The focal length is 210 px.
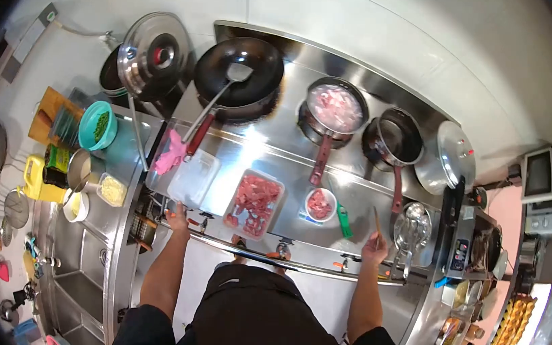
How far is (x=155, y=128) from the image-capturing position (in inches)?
27.49

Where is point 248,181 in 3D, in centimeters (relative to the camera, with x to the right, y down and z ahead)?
(-9.2, 3.1, 67.8)

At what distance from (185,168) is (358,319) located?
29.06 inches

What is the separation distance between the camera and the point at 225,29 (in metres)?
0.726

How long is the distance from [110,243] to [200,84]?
73.9 cm

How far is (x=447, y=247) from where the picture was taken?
72.0 centimetres

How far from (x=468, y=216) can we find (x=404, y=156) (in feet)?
1.606

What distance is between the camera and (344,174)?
781 millimetres

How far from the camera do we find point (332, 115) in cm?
69.5

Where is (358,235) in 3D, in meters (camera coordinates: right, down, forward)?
(0.324, 0.250, 0.745)

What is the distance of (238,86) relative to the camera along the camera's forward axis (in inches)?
31.11

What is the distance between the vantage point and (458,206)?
0.555 metres

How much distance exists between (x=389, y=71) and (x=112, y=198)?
4.076ft

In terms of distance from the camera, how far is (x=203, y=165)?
73.4cm

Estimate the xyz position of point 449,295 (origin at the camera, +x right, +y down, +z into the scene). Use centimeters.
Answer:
(87.0, 61.4, 61.8)

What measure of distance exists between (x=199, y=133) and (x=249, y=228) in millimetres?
362

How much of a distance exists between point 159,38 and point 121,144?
18.35 inches

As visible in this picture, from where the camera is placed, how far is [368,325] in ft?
1.159
